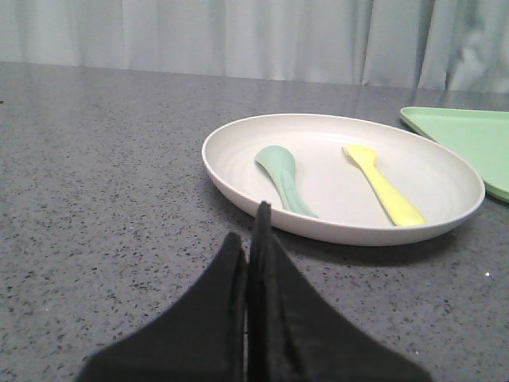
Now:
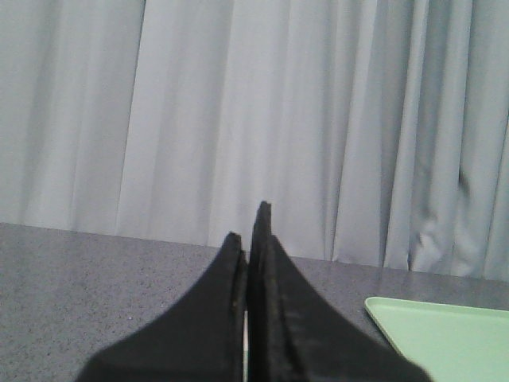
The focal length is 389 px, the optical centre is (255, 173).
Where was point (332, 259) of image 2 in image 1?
[362, 83]
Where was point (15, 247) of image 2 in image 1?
[22, 81]
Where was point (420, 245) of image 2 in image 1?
[461, 61]
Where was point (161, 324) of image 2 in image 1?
on the gripper
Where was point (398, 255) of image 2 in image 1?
[435, 72]
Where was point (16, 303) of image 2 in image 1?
[30, 123]
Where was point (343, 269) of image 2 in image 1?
[374, 90]
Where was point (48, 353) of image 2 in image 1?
[70, 159]
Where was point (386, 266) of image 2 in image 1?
[420, 86]
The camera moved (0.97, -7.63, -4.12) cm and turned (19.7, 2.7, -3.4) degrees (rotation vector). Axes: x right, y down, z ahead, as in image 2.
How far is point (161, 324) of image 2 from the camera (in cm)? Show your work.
In image 1: it moves with the camera, so can't triangulate
Depth ≈ 6.9 cm
